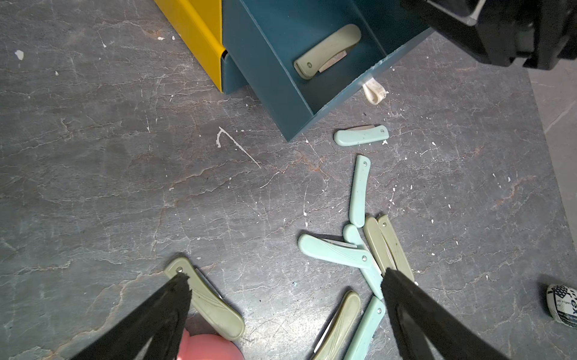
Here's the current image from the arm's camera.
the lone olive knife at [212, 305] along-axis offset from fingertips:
6.2 centimetres.
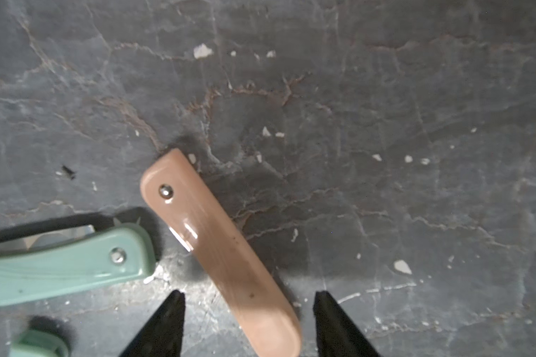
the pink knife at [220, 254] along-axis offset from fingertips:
1.0 centimetres.
